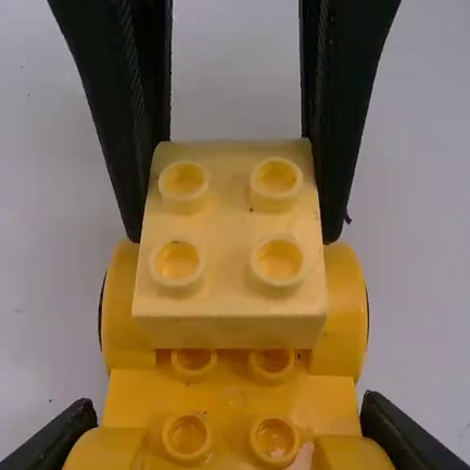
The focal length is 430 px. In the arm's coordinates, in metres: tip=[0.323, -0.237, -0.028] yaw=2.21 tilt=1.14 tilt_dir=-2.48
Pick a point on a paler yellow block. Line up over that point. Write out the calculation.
Paler yellow block: at (229, 262)
Where the gripper would land: (227, 418)
Offset right in the image ≈ 0.003 m
Offset up in the image ≈ 0.014 m
Image right, in the arm's axes = (cos(yaw), sin(yaw)) = (cos(2.21), sin(2.21)) = (-0.597, 0.803)
Image up, in the arm's axes = (-sin(yaw), cos(yaw)) = (-0.803, -0.597)
Move = offset right × image right + offset up × image up = 0.003 × (-0.597, 0.803) + 0.014 × (-0.803, -0.597) = (-0.013, -0.006) m
Goal = tip + move = (0.323, -0.237) + (-0.013, -0.006) = (0.310, -0.243) m
Length of the move = √((-0.013)² + (-0.006)²) = 0.014 m
Lined up to begin with (within 0.02 m)? 0.014 < 0.02, so yes
